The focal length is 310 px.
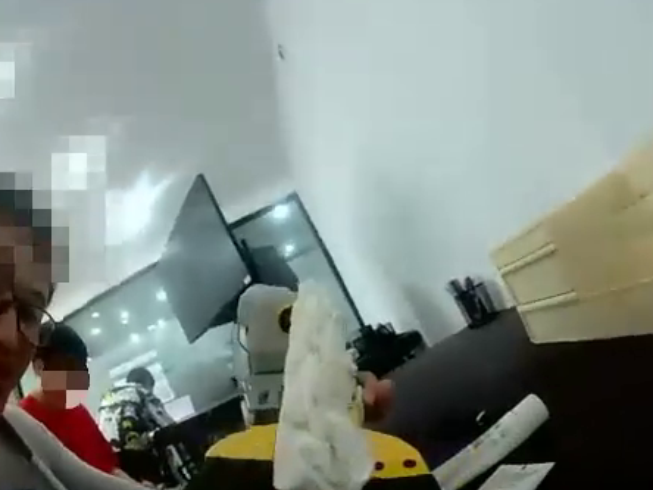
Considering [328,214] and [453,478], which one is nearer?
[453,478]

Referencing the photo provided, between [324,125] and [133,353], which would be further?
[133,353]

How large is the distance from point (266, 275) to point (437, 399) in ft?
3.758

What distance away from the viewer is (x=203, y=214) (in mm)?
842

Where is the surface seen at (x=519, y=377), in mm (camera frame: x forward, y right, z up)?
(283, 224, -144)

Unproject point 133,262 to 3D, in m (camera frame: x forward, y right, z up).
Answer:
(2.621, -1.882, -0.120)

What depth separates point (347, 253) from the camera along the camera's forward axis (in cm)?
220.2

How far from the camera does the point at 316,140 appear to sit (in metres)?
1.689

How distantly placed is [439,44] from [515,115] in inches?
9.25

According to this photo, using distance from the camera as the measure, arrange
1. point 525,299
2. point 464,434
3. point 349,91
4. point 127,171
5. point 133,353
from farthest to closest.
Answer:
point 133,353
point 127,171
point 349,91
point 525,299
point 464,434

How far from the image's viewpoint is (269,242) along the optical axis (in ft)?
9.480

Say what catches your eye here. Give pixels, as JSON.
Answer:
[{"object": "crumpled white wad", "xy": [319, 425]}]

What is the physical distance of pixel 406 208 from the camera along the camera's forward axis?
1080 millimetres

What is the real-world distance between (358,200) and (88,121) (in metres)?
1.702

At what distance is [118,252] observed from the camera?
2.452m

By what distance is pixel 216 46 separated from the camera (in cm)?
143.6

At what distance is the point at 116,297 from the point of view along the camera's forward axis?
259.1cm

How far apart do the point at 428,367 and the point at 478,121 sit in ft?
1.736
